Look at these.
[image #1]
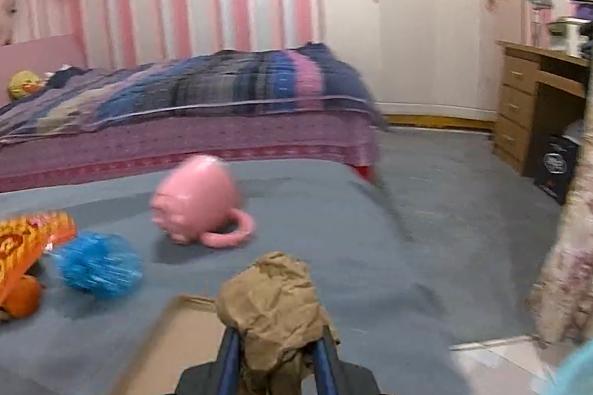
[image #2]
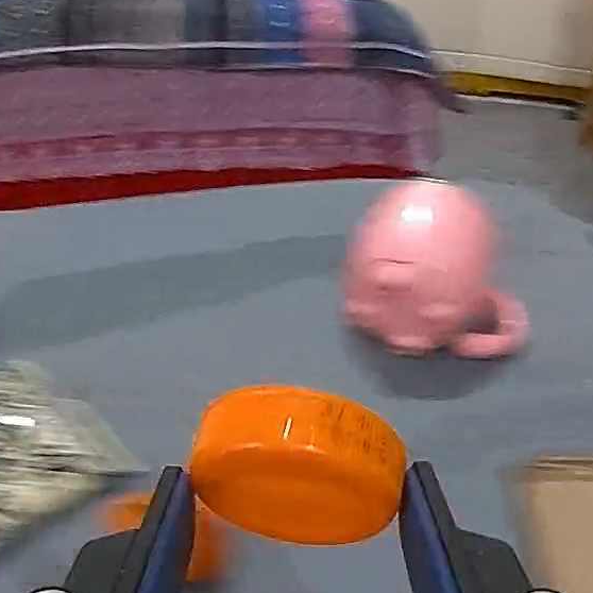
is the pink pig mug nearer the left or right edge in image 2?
right
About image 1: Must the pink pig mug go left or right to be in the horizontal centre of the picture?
right
